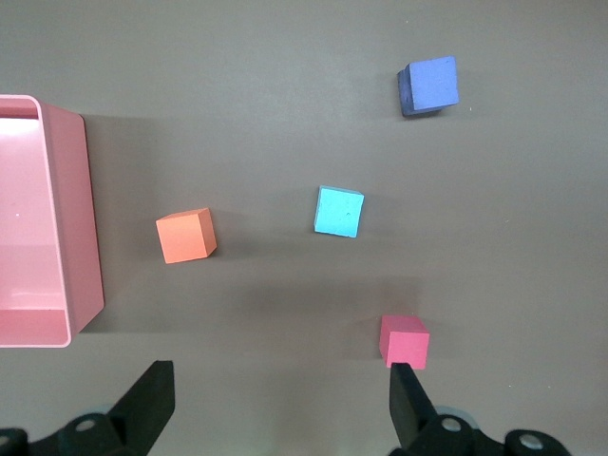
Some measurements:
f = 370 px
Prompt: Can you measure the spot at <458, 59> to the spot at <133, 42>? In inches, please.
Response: 17.9 inches

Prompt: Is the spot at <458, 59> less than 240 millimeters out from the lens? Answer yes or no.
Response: no

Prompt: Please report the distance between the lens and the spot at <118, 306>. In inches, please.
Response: 23.1 inches

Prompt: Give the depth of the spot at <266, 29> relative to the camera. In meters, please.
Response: 0.506 meters

